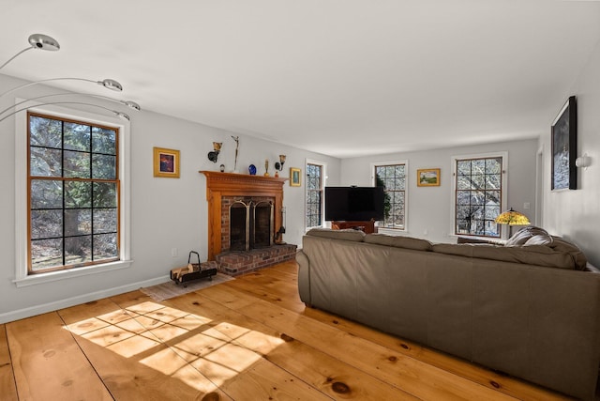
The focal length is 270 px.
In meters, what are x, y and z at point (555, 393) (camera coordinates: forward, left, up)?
(1.73, -1.63, -1.23)

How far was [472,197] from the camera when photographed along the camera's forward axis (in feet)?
19.1

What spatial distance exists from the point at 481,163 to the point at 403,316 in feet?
16.0

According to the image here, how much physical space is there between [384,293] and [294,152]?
4.44 metres

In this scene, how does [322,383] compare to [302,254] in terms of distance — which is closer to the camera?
[322,383]

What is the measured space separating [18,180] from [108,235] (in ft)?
3.43

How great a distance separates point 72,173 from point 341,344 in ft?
11.3

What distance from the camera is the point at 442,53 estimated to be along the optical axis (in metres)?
2.18

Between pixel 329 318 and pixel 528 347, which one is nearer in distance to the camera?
pixel 528 347

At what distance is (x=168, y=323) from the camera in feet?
8.68

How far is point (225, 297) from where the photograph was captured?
3324mm

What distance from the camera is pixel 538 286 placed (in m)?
1.75

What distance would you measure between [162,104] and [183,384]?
10.2ft

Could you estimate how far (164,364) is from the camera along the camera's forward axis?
2.01 meters

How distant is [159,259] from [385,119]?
152 inches

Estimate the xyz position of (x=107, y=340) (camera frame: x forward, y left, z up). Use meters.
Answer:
(2.35, 1.67, -1.21)

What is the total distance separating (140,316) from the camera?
9.17 feet

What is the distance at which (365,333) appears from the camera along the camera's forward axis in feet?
8.04

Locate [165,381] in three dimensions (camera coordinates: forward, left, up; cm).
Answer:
(182, 91, -122)

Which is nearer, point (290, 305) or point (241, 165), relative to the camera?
point (290, 305)

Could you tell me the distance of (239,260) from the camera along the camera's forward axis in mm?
4258

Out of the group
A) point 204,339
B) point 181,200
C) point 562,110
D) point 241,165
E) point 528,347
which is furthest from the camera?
point 241,165

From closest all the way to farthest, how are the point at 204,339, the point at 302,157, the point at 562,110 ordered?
the point at 204,339 < the point at 562,110 < the point at 302,157
